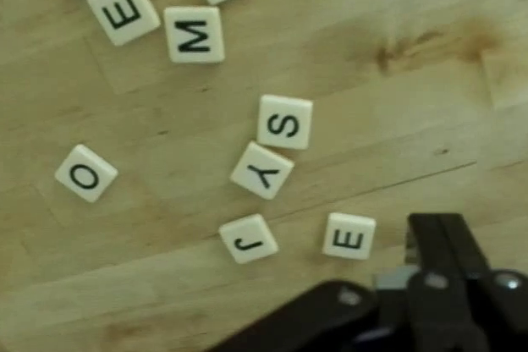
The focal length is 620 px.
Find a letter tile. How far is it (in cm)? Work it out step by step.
Location: (286, 121)
Edge pixels: (258, 119), (309, 126)
Apparent size = sqrt((309 - 258)^2 + (126 - 119)^2) = 51 px
Actual size ≈ 1.9 cm
Depth = focal length * actual size / apparent size = 620 * 1.9 / 51 = 23.1 cm
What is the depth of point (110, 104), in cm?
23.2
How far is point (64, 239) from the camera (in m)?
0.27
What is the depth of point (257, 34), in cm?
21.4
